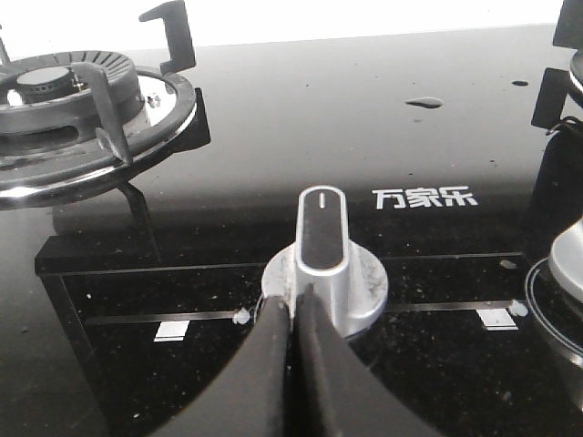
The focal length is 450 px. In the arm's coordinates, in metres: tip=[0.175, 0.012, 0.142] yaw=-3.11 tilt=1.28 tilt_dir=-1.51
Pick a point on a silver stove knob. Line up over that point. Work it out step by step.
Silver stove knob: at (323, 250)
Where the gripper would land: (296, 399)
Offset right in the image ≈ 0.010 m
Offset up in the image ≈ 0.021 m
Image right, in the arm's axes = (cos(yaw), sin(yaw)) = (cos(-3.11), sin(-3.11)) = (-1.000, -0.032)
Image up, in the arm's axes = (-sin(yaw), cos(yaw)) = (0.032, -1.000)
Move = offset right × image right + offset up × image up = 0.010 × (-1.000, -0.032) + 0.021 × (0.032, -1.000) = (-0.009, -0.021) m
New position = tip + move = (0.175, 0.012) + (-0.009, -0.021) = (0.166, -0.009) m
Distance to move = √((-0.009)² + (-0.021)²) = 0.023 m
Lined up to begin with (within 0.02 m)? 0.023 ≥ 0.02, so no
